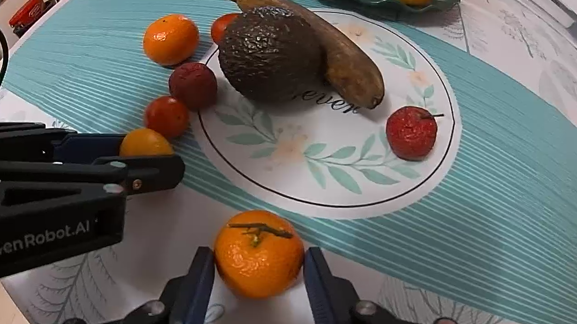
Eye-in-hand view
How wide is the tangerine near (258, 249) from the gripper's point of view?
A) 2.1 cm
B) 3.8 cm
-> B)
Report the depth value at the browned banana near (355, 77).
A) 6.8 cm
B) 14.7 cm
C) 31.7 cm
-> B)
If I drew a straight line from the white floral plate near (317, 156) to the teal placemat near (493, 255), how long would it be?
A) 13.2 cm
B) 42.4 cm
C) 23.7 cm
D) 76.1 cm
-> A)
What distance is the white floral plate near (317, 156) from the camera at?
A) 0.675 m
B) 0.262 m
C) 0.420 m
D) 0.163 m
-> D)
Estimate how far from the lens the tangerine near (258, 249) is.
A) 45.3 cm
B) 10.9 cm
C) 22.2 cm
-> B)
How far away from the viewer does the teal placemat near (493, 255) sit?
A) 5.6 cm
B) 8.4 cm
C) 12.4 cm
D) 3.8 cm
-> C)
